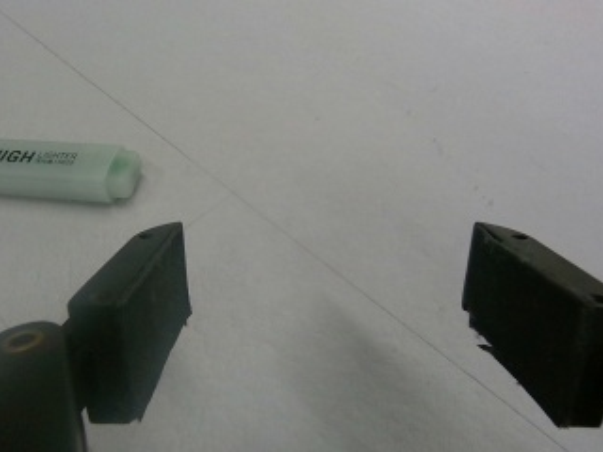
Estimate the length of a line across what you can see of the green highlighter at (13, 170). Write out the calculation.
Actual span ≈ 2.3 cm
Opposite edges: (12, 195), (16, 141)
Span in the image = √((16 − 12)² + (195 − 141)²) = 54 px
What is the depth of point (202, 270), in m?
0.149
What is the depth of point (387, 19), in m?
0.261
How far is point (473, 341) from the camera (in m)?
0.136
